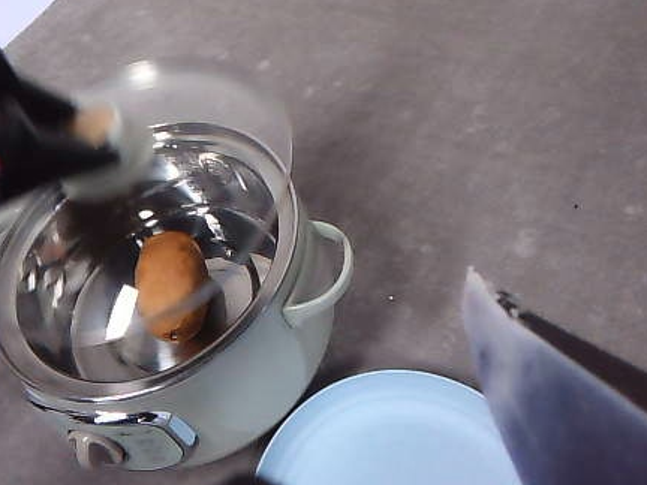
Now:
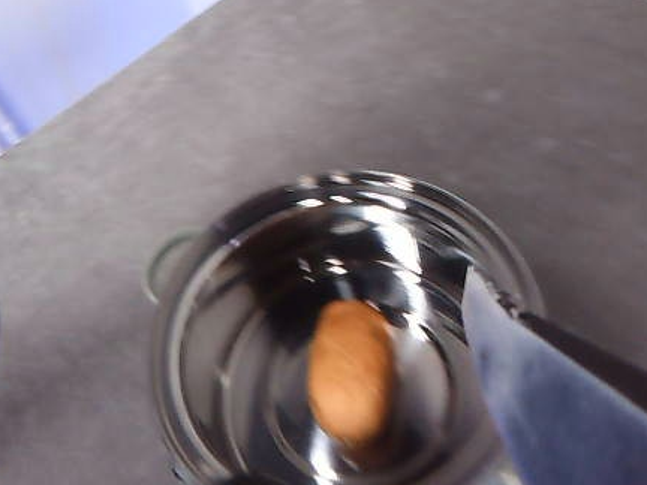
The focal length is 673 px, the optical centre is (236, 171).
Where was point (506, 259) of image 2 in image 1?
[265, 159]
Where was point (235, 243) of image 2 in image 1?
[52, 209]
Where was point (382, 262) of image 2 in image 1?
[190, 205]
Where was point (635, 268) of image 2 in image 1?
[387, 166]
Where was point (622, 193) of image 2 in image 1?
[370, 115]
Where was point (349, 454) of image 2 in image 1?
on the gripper
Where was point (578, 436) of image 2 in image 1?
on the gripper
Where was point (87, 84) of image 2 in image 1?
out of view
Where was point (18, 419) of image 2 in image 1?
out of view
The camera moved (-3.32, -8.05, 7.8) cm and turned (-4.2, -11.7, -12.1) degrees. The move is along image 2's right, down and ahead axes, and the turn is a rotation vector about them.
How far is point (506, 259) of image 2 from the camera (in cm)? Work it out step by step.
Same point in image 1: (265, 159)
Lens distortion: small
Without the rotation = (265, 159) rotated by (4.2, 11.7, 12.1) degrees = (413, 130)
Parallax in y = 130 − 259 = -129 px
Pixels from centre = 130 − 171 = -41 px
Depth = (focal length × move down − pixels from centre × move ahead) ÷ parallax = (673 × (-8.05) − (-41) × 7.8) ÷ (-129) = (-5417.65 − (-319.8)) ÷ (-129) = -5097.85 ÷ (-129) = 39.5 cm
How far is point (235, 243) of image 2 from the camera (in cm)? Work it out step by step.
Same point in image 1: (52, 209)
Lens distortion: small
Without the rotation = (52, 209) rotated by (4.2, 11.7, 12.1) degrees = (194, 135)
Parallax in y = 135 − 243 = -108 px
Pixels from centre = 135 − 171 = -36 px
Depth = (focal length × move down − pixels from centre × move ahead) ÷ parallax = (673 × (-8.05) − (-36) × 7.8) ÷ (-108) = (-5417.65 − (-280.8)) ÷ (-108) = -5136.85 ÷ (-108) = 47.6 cm
